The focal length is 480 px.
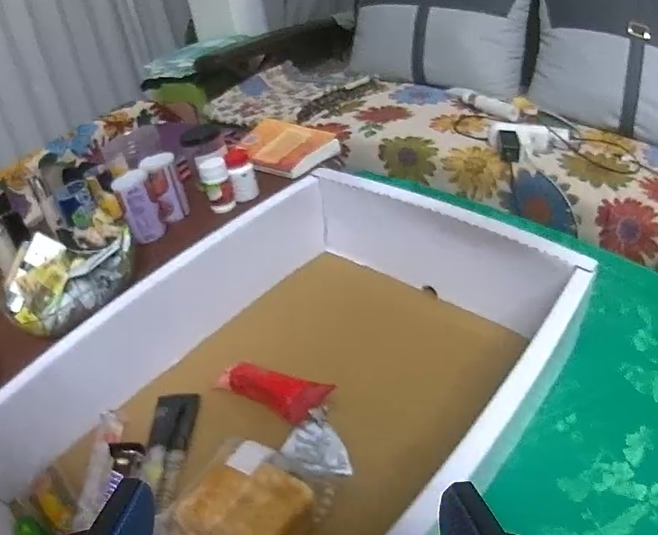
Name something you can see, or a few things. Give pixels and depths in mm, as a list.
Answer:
- white cardboard box (455, 219): 427 mm
- red packet (279, 388): 356 mm
- wrapped sponge cake (244, 519): 261 mm

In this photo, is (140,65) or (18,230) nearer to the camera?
(18,230)

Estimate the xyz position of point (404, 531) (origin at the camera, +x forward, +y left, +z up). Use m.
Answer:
(0.209, -0.039, -0.127)

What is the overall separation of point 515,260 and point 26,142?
9.415ft

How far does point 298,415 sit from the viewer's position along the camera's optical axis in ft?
1.094

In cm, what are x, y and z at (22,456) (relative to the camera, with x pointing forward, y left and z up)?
(33.9, 27.2, -15.6)

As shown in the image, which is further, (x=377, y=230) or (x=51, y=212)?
(x=51, y=212)

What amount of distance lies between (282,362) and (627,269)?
1.359ft

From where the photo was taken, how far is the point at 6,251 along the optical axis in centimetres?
71.7

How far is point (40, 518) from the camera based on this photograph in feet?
1.034

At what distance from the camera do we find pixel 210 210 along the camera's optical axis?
0.865 m

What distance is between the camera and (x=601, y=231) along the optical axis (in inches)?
30.20

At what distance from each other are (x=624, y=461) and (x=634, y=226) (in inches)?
22.02

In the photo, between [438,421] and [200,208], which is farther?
[200,208]

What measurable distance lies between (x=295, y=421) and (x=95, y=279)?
471 mm

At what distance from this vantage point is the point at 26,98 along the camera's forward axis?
7.501ft

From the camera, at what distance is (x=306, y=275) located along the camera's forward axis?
54.6cm

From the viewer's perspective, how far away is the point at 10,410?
32.3 centimetres
